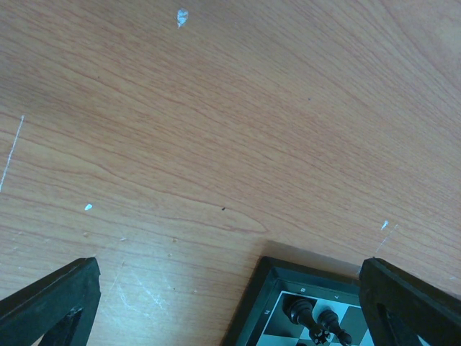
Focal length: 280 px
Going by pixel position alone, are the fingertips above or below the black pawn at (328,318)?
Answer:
The fingertips appear above the black pawn at (328,318) in the image.
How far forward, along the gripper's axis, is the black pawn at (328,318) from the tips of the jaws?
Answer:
Approximately 2.5 in.
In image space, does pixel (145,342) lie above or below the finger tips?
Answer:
In the photo, pixel (145,342) is below the finger tips.
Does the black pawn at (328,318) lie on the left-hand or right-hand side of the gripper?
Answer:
Right for the black pawn at (328,318).
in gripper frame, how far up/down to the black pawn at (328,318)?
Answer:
Go 4.0 in down.
